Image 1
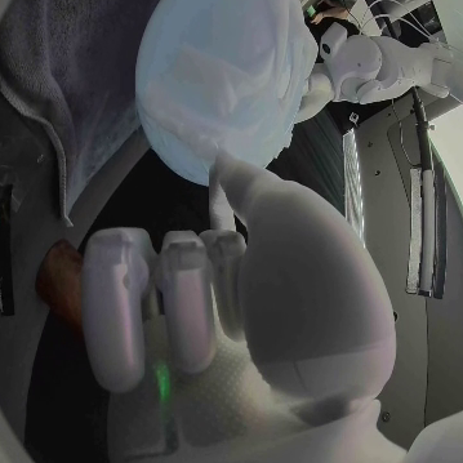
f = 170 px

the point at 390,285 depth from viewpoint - 90.7cm
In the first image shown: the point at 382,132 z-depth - 141.2cm
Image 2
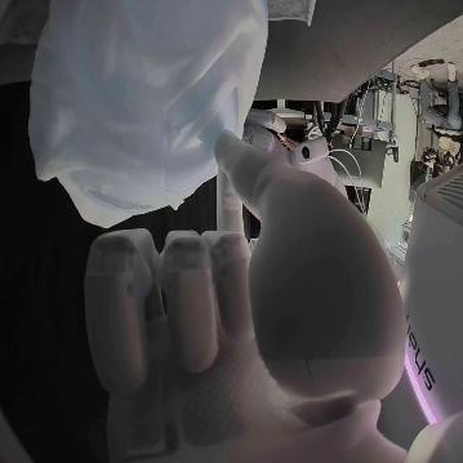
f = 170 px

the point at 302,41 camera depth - 19.2cm
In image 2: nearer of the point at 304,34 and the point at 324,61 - the point at 304,34
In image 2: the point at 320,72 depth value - 28.2cm
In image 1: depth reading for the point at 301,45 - 9.0cm
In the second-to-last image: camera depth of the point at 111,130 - 17.5cm
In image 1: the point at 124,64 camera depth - 12.1cm
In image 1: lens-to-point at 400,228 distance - 95.6cm
